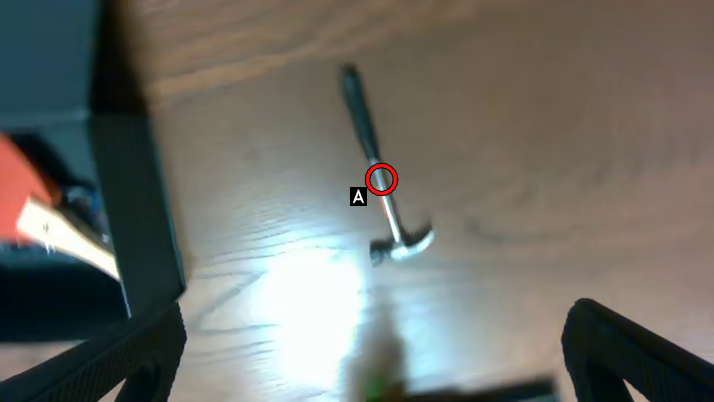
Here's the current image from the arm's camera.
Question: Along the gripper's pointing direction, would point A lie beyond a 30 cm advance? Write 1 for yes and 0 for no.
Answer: 0

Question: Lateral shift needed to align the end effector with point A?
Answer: Right 2.4 cm

